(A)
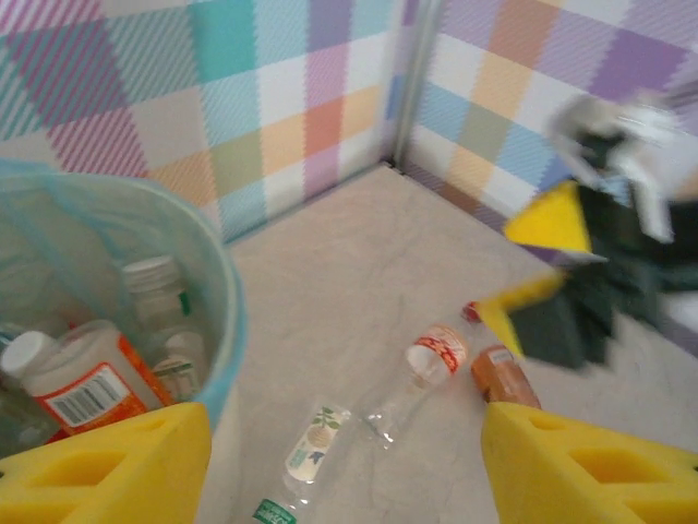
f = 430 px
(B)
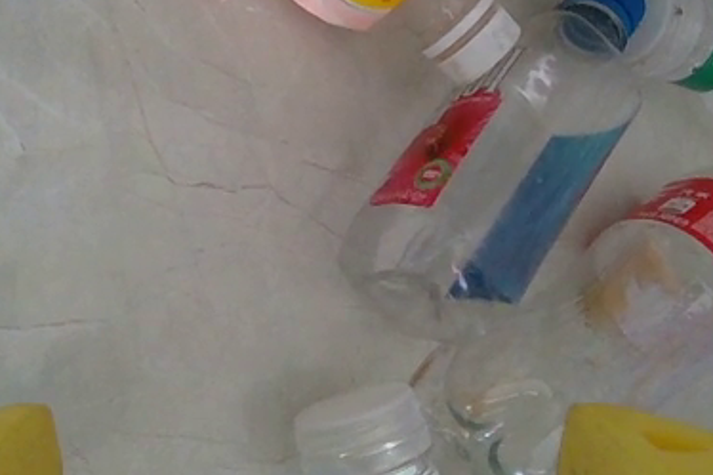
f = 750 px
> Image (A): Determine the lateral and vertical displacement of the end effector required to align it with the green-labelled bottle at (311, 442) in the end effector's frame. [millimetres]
left 32 mm / down 279 mm
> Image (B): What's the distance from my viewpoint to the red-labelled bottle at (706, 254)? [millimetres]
~268 mm
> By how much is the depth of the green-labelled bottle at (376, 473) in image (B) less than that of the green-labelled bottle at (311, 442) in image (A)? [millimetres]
213 mm
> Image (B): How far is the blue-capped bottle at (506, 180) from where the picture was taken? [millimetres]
~248 mm
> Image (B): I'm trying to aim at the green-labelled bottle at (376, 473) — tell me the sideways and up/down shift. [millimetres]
right 21 mm / down 105 mm
